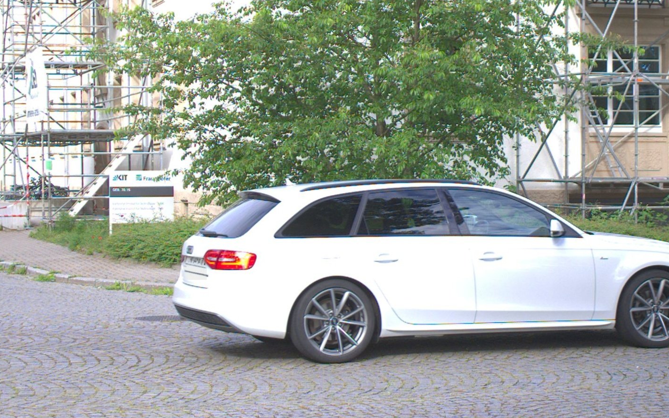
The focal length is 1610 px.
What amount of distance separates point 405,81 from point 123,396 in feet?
55.4

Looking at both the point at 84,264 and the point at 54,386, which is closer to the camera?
the point at 54,386

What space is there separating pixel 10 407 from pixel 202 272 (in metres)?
2.32

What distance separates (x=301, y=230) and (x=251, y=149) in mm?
14750

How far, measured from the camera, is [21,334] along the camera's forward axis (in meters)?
14.6

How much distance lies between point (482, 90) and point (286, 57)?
123 inches

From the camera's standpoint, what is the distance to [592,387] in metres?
11.2

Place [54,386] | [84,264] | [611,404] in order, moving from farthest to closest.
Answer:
[84,264], [54,386], [611,404]

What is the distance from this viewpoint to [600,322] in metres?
13.3

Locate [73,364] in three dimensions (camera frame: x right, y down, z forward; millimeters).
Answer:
(-2014, 1191, 12463)

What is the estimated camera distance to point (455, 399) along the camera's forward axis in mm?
10671

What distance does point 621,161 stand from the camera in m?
33.7

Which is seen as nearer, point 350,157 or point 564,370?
point 564,370

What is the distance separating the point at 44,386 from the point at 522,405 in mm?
3478

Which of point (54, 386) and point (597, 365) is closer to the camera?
point (54, 386)

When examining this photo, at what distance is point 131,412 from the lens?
10.1 meters

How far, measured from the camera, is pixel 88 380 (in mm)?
11683

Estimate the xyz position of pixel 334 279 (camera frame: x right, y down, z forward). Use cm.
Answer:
(0, 54, 1243)

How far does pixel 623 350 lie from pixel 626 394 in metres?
2.36

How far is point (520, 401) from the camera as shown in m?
10.6

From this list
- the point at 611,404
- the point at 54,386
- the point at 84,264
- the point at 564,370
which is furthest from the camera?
the point at 84,264

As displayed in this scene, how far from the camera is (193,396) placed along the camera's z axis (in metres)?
11.1

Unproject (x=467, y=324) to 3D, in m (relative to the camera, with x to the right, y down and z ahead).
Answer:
(1.05, 0.91, 12.78)
